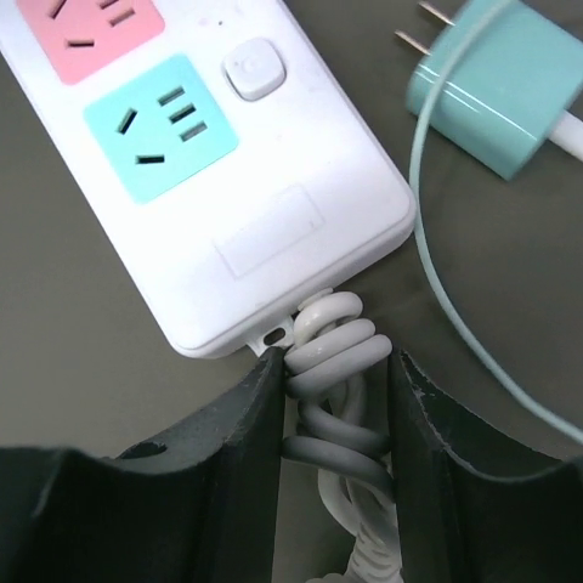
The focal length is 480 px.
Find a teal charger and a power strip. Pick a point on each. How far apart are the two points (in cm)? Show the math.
Teal charger: at (504, 73), depth: about 13.6 cm
Power strip: at (207, 158), depth: about 12.9 cm
Offset across the image: about 8.8 cm
Depth offset = 13.6 - 12.9 = 0.7 cm
Straight-line distance = sqrt(offset across the image^2 + depth offset^2) = sqrt(8.8^2 + 0.7^2) = 8.8 cm
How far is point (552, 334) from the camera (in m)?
0.16
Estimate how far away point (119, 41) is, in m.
0.13
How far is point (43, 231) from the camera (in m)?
0.16
